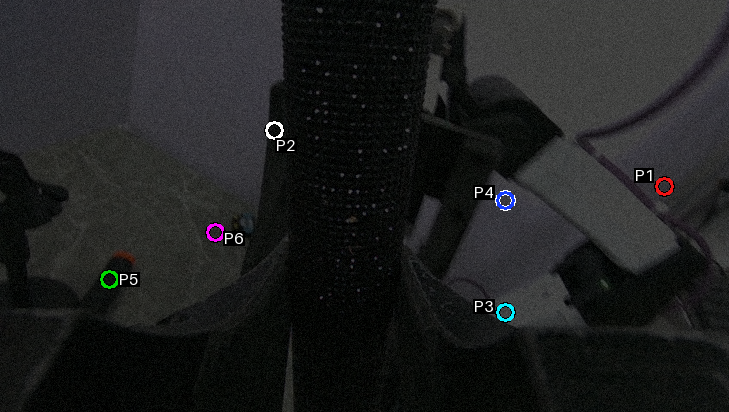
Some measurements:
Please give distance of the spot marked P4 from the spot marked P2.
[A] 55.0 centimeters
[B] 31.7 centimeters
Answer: [A] 55.0 centimeters
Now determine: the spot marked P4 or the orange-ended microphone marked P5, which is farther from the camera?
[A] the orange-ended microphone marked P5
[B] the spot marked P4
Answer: [B] the spot marked P4
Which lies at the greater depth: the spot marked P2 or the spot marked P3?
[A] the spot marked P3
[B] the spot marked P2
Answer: [A] the spot marked P3
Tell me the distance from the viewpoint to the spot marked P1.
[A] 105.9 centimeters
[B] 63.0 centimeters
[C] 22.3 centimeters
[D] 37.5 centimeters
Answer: [B] 63.0 centimeters
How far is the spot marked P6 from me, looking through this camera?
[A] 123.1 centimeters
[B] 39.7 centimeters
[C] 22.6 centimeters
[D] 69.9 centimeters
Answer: [D] 69.9 centimeters
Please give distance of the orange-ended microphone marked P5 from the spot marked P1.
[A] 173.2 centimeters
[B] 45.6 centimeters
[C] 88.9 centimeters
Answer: [C] 88.9 centimeters
